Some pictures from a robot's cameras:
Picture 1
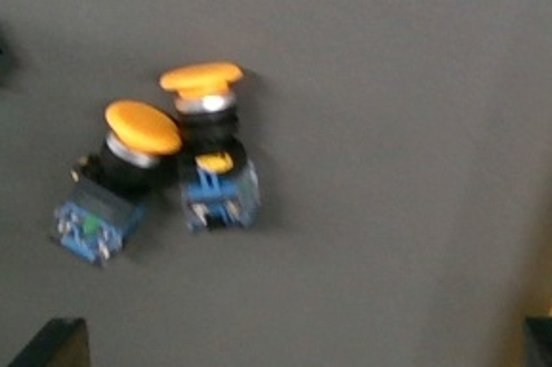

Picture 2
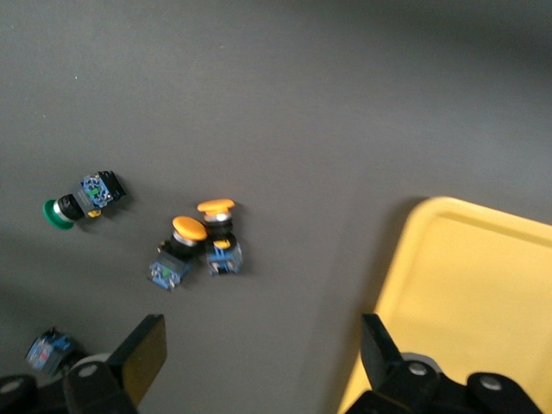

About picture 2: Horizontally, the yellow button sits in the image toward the left.
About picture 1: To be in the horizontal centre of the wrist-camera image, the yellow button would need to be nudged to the right.
